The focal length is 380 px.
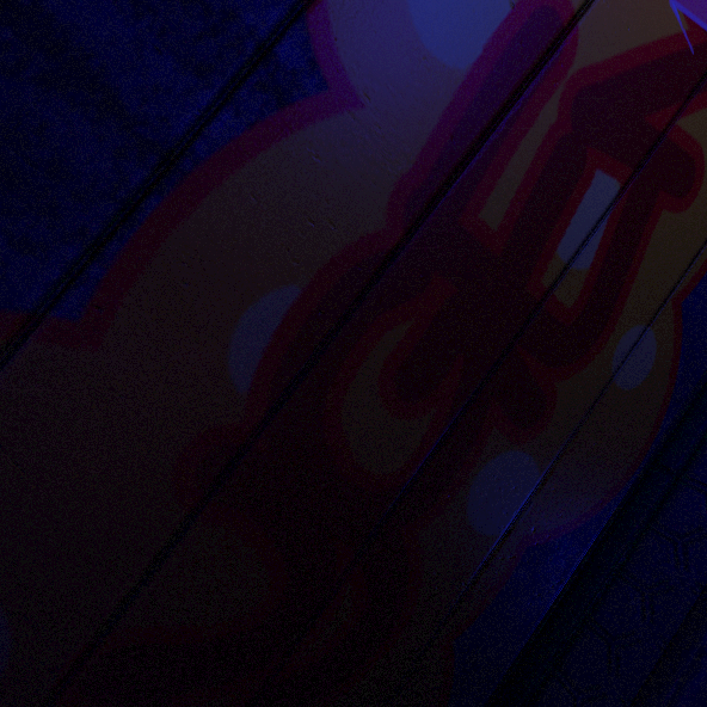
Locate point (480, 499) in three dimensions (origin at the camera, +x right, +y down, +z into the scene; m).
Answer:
(0.75, 0.86, 2.28)

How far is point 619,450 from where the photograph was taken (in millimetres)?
2716

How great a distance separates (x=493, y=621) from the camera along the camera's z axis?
258 cm

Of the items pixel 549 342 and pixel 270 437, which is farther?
pixel 549 342

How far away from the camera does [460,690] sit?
8.54 ft

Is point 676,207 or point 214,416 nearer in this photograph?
point 214,416

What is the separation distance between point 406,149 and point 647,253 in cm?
179

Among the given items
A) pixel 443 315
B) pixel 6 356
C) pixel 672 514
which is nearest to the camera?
pixel 6 356

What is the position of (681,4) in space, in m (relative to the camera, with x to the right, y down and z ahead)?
(1.78, -1.89, 2.04)

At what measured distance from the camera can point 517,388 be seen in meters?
2.20

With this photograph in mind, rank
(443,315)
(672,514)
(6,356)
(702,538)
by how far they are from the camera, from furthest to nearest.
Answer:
(672,514) > (702,538) > (443,315) > (6,356)

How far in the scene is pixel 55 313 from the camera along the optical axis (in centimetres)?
128

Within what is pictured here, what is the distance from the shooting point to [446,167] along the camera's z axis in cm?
172

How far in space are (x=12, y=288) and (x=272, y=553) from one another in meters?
1.48

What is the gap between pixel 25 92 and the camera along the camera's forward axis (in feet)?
3.71

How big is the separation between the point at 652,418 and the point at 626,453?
33cm

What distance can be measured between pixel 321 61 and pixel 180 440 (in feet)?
5.13

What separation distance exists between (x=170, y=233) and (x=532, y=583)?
3.04 metres

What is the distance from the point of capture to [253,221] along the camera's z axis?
1.46m

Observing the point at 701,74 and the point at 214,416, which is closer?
the point at 214,416

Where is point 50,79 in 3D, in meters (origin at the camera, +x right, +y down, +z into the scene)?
(-0.92, -0.84, 1.15)

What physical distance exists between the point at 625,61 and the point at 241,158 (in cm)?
209

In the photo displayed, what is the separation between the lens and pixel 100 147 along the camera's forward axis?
123 centimetres
